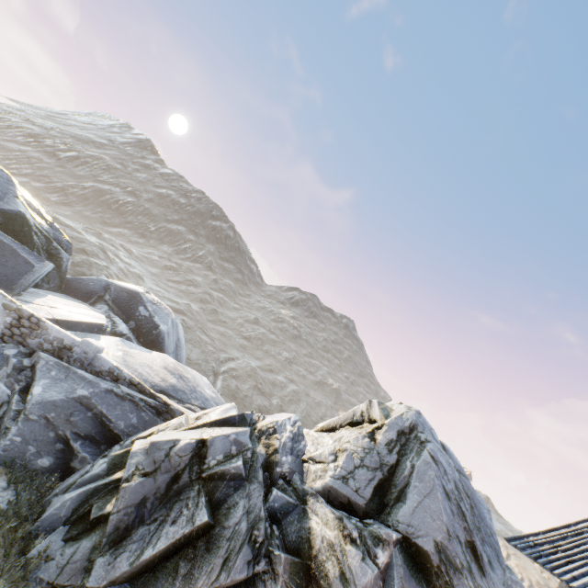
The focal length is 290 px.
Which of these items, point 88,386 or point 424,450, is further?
point 88,386

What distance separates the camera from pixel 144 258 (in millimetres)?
61188

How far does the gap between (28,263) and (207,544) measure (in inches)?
553

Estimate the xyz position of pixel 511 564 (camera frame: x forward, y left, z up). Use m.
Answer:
(42.28, -31.25, -38.91)

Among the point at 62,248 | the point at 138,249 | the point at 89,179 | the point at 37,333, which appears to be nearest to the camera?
the point at 37,333

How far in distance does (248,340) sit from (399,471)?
176ft

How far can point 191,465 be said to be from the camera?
7.27 m

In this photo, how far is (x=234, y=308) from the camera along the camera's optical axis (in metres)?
72.1

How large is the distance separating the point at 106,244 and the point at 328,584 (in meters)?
53.2

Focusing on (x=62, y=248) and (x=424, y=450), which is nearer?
(x=424, y=450)

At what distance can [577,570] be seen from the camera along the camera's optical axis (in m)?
6.37

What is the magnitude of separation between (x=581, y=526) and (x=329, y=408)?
163 ft

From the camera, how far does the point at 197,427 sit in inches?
336

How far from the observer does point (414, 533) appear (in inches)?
242

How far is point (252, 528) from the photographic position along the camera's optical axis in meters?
6.37

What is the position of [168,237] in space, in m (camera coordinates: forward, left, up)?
(79.62, 33.97, 15.30)

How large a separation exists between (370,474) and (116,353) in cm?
1284

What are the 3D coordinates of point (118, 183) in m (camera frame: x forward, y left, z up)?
(79.44, 47.54, 29.91)

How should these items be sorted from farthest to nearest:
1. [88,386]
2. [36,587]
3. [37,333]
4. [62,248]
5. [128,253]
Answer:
[128,253] > [62,248] > [37,333] > [88,386] > [36,587]

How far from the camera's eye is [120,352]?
1470cm

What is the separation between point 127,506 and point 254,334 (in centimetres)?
5601

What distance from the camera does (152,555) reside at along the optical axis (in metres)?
5.81

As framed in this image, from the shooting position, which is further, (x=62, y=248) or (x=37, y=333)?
(x=62, y=248)
